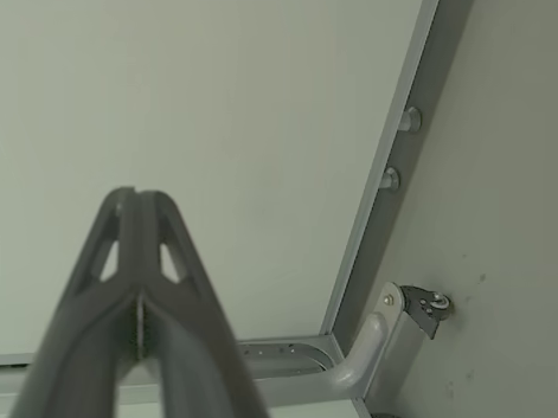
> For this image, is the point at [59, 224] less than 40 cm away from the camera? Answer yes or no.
No.
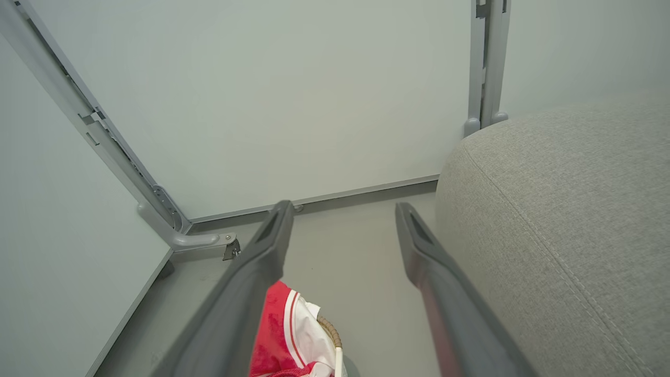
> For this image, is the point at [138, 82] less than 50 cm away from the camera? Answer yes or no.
No.
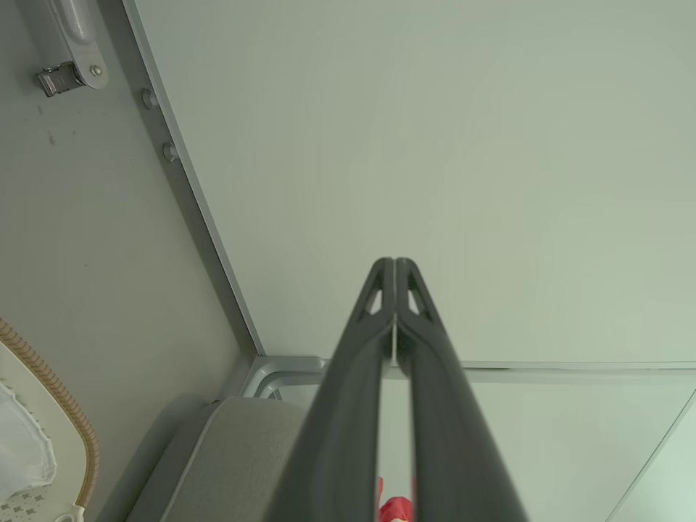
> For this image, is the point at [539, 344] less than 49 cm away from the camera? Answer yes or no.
No.
